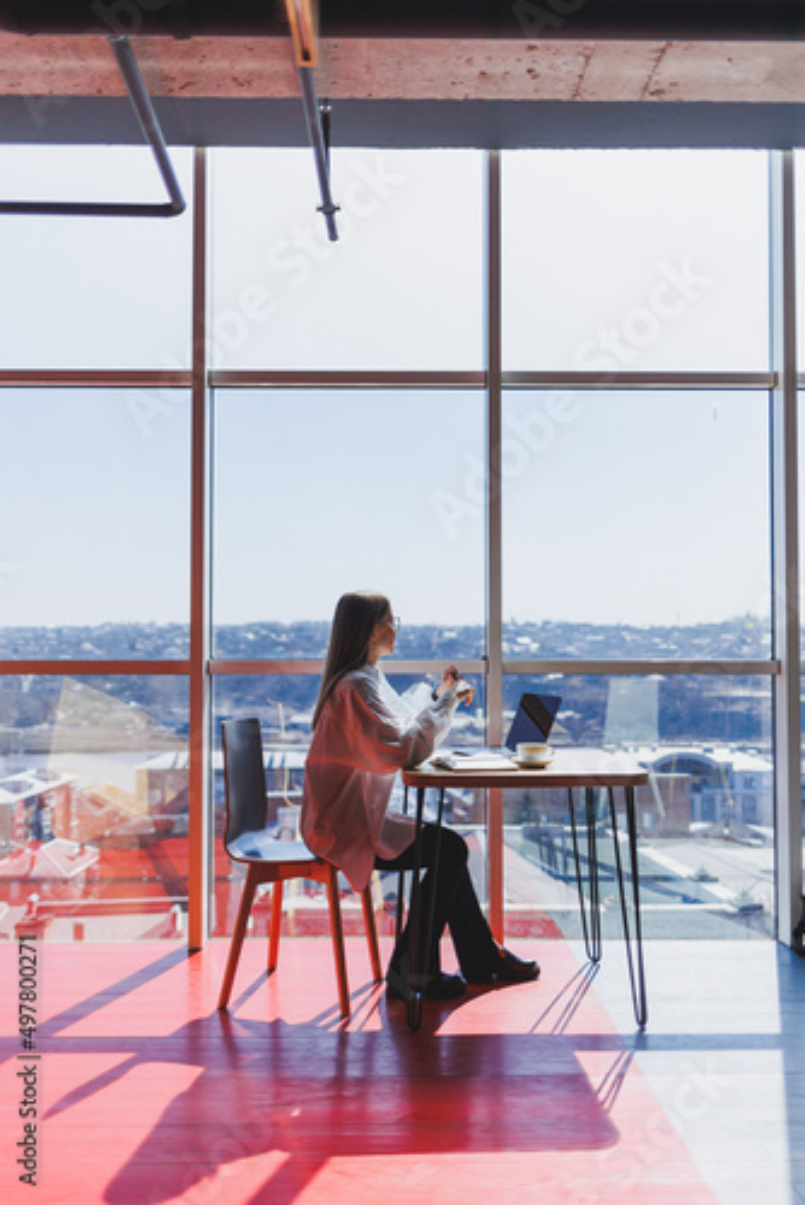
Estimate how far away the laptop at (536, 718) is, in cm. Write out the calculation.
Edge pixels: (535, 693), (514, 751)
Physical size: about 22.1 cm
Apparent size = sqrt((535 - 514)^2 + (751 - 693)^2) = 62 px
Focal length: about 860 px
Distance from the camera = focal length * physical size / apparent size = 860 * 22.1 / 62 = 306.5 cm
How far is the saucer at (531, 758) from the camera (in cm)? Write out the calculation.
Edge pixels: (514, 756), (553, 756)
Physical size: about 12.4 cm
Apparent size = 553 - 514 = 39 px
Distance from the camera = focal length * physical size / apparent size = 860 * 12.4 / 39 = 273.4 cm
